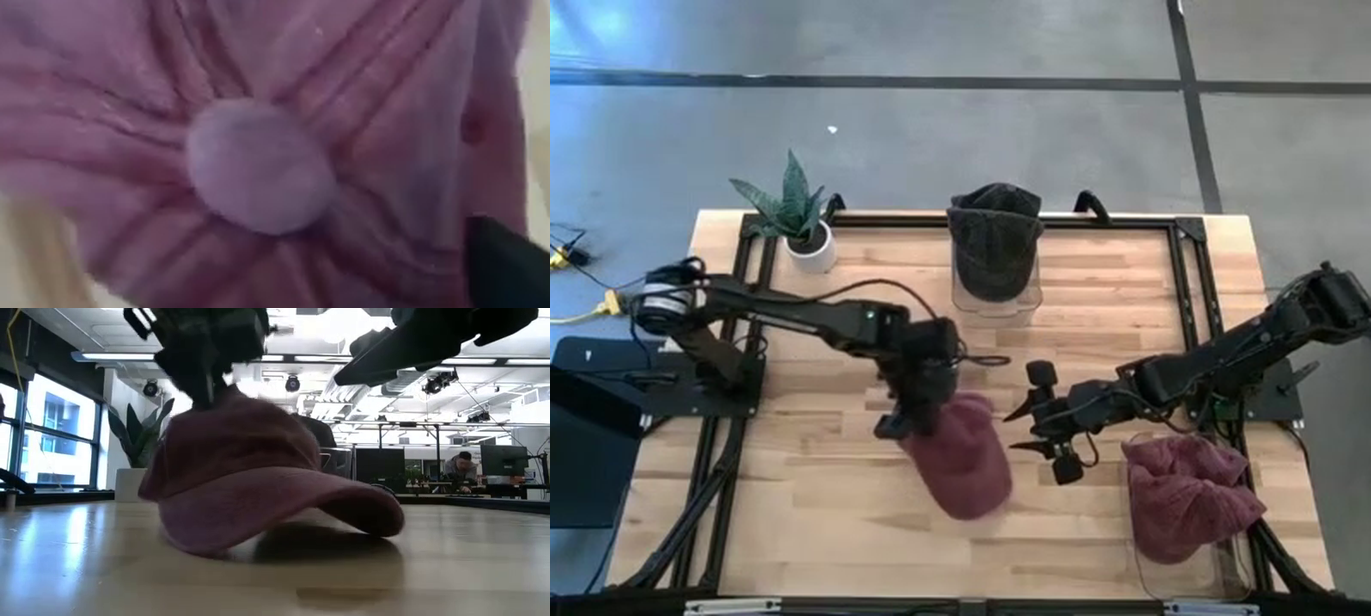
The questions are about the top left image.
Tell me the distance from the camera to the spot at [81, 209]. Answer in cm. 9.2
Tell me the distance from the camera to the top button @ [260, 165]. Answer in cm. 8.8
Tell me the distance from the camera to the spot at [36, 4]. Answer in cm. 9.8
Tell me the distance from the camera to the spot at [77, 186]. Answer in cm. 9.3
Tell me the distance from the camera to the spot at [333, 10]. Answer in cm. 9.8
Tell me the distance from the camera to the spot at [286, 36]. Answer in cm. 9.7
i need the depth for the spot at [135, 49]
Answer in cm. 9.4
